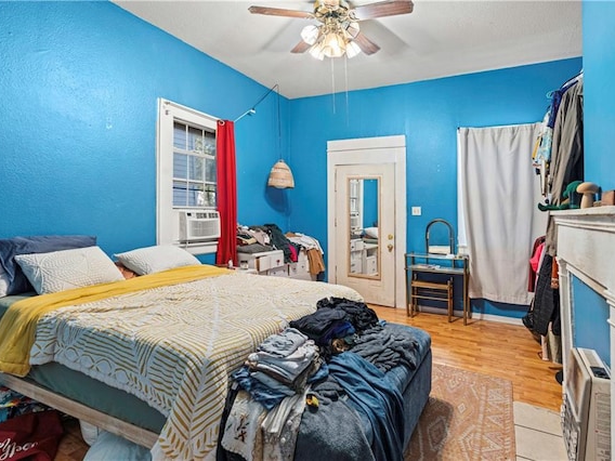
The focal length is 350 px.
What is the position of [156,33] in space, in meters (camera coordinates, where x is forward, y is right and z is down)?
(3.26, -1.43, -1.86)

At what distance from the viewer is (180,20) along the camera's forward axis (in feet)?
10.3

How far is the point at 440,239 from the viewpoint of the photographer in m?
4.45

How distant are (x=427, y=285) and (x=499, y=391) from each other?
177 cm

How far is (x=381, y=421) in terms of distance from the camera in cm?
139

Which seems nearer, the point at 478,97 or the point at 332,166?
the point at 478,97

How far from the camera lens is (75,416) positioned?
5.63 ft

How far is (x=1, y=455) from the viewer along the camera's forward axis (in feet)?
5.43

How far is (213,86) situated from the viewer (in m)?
3.92

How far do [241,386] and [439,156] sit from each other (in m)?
3.90

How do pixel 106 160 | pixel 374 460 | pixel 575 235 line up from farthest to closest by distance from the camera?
pixel 106 160 > pixel 575 235 > pixel 374 460

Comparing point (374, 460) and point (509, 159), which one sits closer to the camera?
point (374, 460)

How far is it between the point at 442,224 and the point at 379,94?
1.92 meters

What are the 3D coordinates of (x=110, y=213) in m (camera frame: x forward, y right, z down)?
(2.93, -1.67, -0.14)

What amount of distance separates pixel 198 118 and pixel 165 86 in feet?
1.50

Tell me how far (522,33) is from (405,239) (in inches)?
97.0

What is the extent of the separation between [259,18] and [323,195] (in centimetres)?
253

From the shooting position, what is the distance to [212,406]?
132 cm

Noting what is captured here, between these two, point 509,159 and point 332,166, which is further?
point 332,166

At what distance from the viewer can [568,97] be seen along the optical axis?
8.60 ft

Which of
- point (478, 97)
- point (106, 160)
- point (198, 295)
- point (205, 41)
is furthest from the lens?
point (478, 97)

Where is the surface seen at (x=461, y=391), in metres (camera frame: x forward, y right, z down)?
(2.46, 1.07, 1.12)

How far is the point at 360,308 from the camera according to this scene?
7.08 ft
